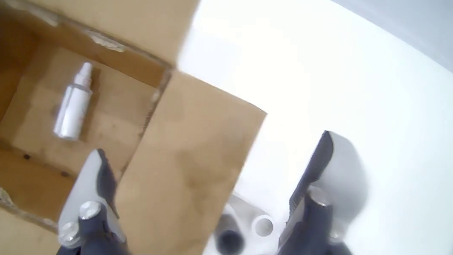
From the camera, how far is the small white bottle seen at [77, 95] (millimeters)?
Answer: 342mm
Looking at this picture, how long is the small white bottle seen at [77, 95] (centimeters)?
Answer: 13.5cm
